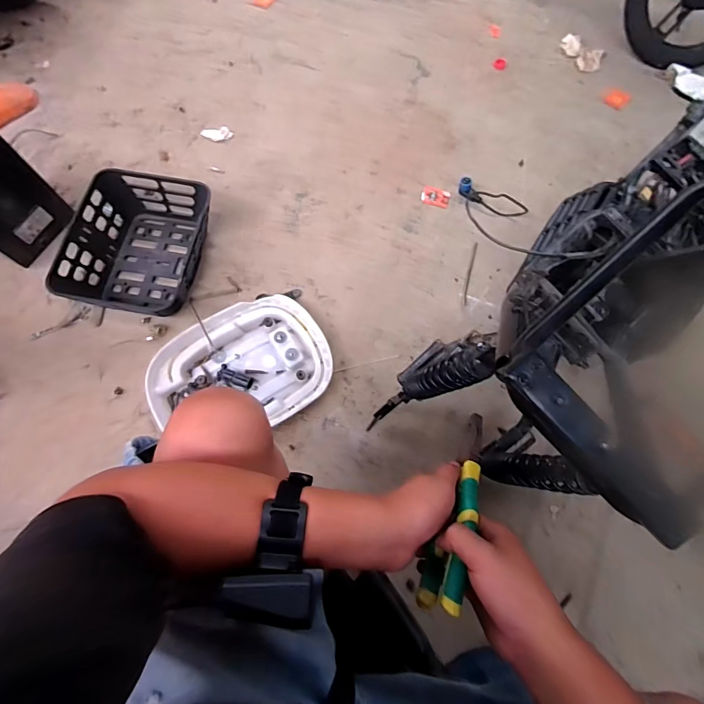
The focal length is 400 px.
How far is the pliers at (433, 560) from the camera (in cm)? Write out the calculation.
Edges: (474, 413), (436, 604)
Physical size across the line of sight: about 19.6 cm
Size in the image = sqrt((474 - 436)^2 + (604 - 413)^2) = 195 px
Distance from the camera = focal length * physical size / size in the image = 400 * 19.6 / 195 = 40.2 cm
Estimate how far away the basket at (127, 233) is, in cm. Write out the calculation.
Edges: (147, 173), (113, 310)
Physical size across the line of sight: about 32.1 cm
Size in the image = sqrt((147 - 113)^2 + (310 - 173)^2) = 141 px
Distance from the camera = focal length * physical size / size in the image = 400 * 32.1 / 141 = 91.1 cm
